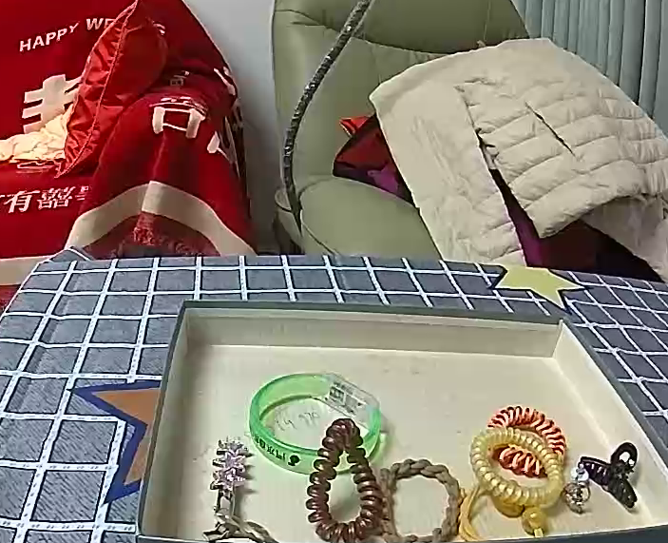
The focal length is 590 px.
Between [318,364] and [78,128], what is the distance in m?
0.962

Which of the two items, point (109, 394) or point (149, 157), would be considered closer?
point (109, 394)

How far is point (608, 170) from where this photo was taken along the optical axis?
2.516 feet

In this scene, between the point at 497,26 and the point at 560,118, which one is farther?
the point at 497,26

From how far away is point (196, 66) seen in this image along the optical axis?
154.8 cm

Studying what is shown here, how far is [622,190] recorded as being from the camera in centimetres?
75.4

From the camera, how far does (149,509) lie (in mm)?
230

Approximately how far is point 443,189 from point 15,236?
75.3cm

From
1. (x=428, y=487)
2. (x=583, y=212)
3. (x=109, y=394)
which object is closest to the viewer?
(x=428, y=487)

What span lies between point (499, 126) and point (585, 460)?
624 millimetres

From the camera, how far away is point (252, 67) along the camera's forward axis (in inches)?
70.07

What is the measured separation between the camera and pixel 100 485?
0.271m

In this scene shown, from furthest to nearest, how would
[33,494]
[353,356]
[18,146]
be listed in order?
[18,146] > [353,356] > [33,494]

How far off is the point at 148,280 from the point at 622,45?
1.442 metres

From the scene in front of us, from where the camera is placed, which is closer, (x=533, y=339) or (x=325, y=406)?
(x=325, y=406)

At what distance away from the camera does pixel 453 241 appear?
809mm

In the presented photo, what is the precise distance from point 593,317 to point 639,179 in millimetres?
372

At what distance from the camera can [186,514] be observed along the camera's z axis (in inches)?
10.19

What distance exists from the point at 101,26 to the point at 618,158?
1.316 metres

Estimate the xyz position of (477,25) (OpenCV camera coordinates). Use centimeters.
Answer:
(41.3, -67.1, 146.6)

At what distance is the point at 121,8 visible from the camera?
145.7 centimetres

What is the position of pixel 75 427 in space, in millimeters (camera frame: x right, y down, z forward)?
(-150, 89, 309)

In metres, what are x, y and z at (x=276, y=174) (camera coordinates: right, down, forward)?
(-0.174, -0.311, 1.859)
